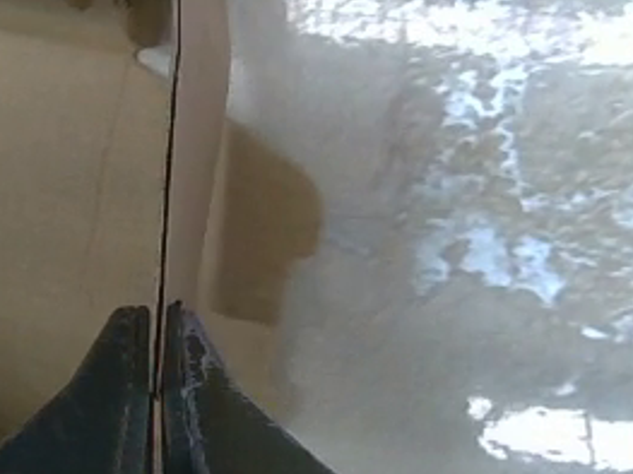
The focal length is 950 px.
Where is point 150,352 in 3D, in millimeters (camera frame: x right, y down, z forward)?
(-21, 15, 120)

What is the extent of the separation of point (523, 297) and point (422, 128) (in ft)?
0.131

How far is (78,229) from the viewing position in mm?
203

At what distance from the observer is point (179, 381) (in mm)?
108

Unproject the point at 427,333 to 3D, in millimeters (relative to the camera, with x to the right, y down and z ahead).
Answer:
(22, 20, 203)

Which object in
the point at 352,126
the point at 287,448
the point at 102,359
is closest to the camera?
the point at 287,448

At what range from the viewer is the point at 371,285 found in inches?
7.95

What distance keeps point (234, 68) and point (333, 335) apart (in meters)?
0.060

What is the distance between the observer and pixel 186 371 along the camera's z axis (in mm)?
111

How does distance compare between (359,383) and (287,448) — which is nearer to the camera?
(287,448)

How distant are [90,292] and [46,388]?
2.5 centimetres

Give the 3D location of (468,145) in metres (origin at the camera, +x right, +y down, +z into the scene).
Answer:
(0.030, -0.018, 0.198)

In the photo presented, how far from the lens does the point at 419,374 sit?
0.669 feet

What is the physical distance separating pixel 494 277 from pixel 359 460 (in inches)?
1.89

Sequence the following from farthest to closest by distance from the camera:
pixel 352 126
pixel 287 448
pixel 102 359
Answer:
pixel 352 126 → pixel 102 359 → pixel 287 448

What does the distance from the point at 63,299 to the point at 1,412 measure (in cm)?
3.1

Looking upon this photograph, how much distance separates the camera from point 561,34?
0.194 metres

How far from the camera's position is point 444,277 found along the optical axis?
0.201m

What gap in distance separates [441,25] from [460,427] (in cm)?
8.3

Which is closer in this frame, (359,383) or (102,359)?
(102,359)

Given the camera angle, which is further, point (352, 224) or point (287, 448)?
point (352, 224)

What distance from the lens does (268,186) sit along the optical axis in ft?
0.657

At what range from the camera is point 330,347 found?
0.204 meters
